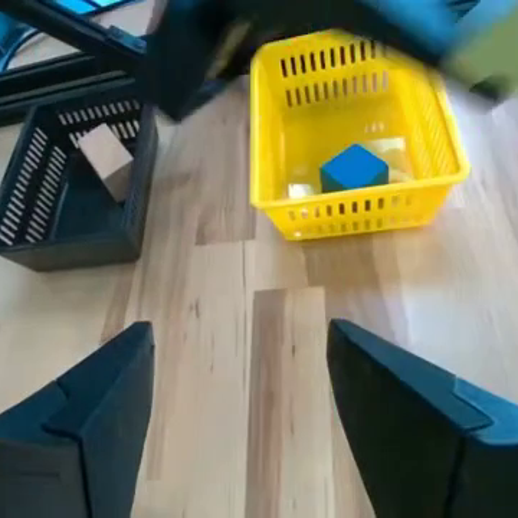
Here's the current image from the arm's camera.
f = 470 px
(1) What's the approach-axis offset to the blue block at pixel (x=357, y=170) from the fingertips?
Solution: Estimated 19.3 centimetres.
(2) The yellow tray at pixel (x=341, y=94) — how far ahead of the fingertips along the approach axis?
Solution: Around 28.6 centimetres forward.
(3) How much further along its pointing direction must the tool tip go to reach the level of the tan block at pixel (x=108, y=156)?
Solution: 27.8 centimetres more.
(4) Seen from my wrist camera, is the blue block at pixel (x=357, y=170) above or below my line, and how far?
Solution: Just 0.6 centimetres up.
(5) how much do we shift the wrist sideways to center the fingers on the blue block at pixel (x=357, y=170)
Solution: About 8.5 centimetres to the right.
